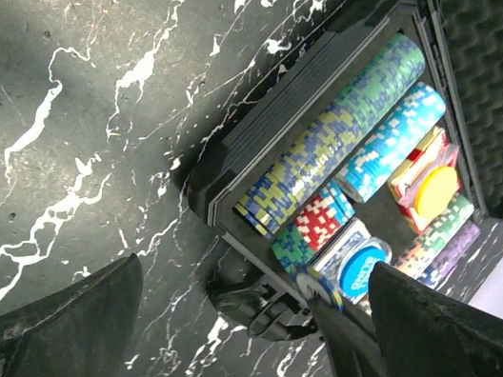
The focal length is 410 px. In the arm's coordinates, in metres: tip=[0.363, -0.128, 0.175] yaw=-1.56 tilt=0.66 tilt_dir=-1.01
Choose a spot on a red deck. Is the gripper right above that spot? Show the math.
Red deck: at (416, 169)
Where the gripper would land: (117, 135)
Offset right in the image ≈ 0.227 m
Offset up in the image ≈ -0.056 m
Image right, in the arm's axes = (cos(yaw), sin(yaw)) = (cos(-1.56), sin(-1.56)) = (0.011, -1.000)
Image up, in the arm's axes = (-sin(yaw), cos(yaw)) = (1.000, 0.011)
Move = offset right × image right + offset up × image up = 0.227 × (0.011, -1.000) + (-0.056) × (1.000, 0.011) = (-0.054, -0.228) m
Target = tip + move = (0.363, -0.128) + (-0.054, -0.228) = (0.309, -0.356) m
Length of the move = √((-0.054)² + (-0.228)²) = 0.234 m
Lined up (within 0.02 m)? 0.234 ≥ 0.02, so no
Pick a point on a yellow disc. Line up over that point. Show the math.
Yellow disc: at (436, 191)
Where the gripper would land: (117, 135)
Offset right in the image ≈ 0.240 m
Offset up in the image ≈ -0.075 m
Image right, in the arm's axes = (cos(yaw), sin(yaw)) = (cos(-1.56), sin(-1.56)) = (0.011, -1.000)
Image up, in the arm's axes = (-sin(yaw), cos(yaw)) = (1.000, 0.011)
Move = offset right × image right + offset up × image up = 0.240 × (0.011, -1.000) + (-0.075) × (1.000, 0.011) = (-0.072, -0.241) m
Target = tip + move = (0.363, -0.128) + (-0.072, -0.241) = (0.291, -0.369) m
Length of the move = √((-0.072)² + (-0.241)²) = 0.252 m
Already lined up (within 0.02 m)? 0.252 ≥ 0.02, so no
